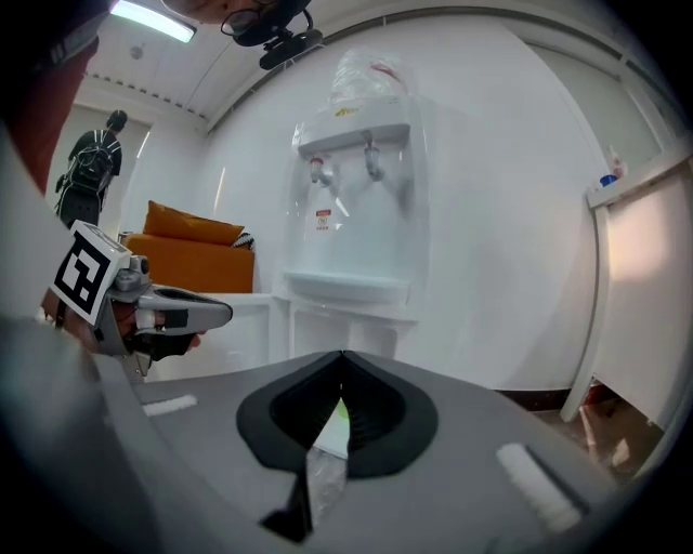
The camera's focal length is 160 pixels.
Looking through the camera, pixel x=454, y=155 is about 47.6 centimetres away.
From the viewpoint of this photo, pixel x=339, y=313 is 32.1 centimetres away.
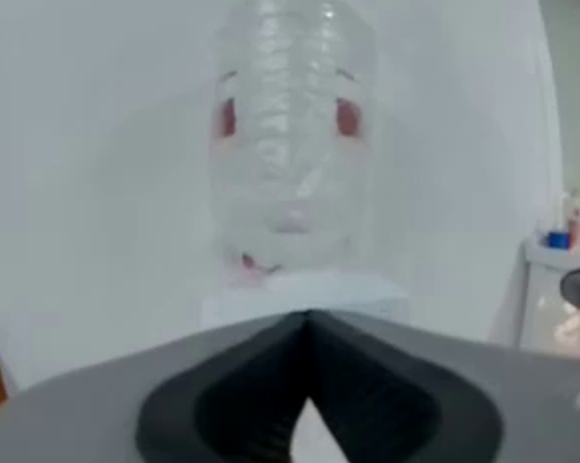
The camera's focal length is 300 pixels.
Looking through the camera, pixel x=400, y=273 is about 84.0 centimetres away.
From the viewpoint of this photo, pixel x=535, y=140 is 88.7 centimetres away.
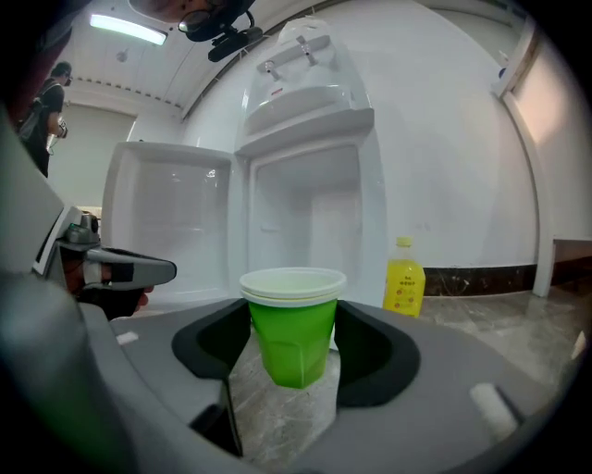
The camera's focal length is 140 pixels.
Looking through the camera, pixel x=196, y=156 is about 25.1 centimetres away.
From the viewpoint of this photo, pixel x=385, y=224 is 18.9 centimetres away.
